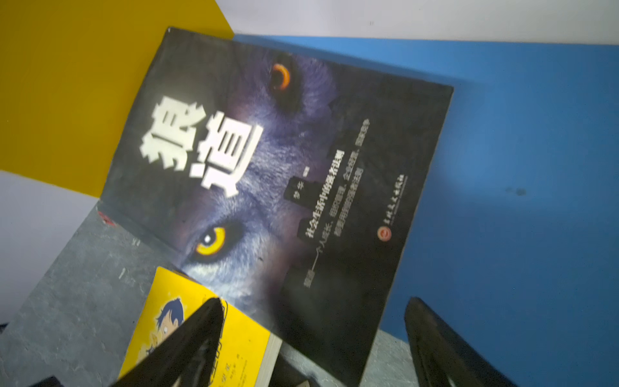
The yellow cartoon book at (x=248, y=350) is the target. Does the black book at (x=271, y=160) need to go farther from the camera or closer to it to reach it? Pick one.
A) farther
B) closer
A
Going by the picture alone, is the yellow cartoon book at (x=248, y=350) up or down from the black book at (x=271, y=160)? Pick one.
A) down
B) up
A
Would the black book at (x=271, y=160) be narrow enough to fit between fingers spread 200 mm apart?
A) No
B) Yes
B
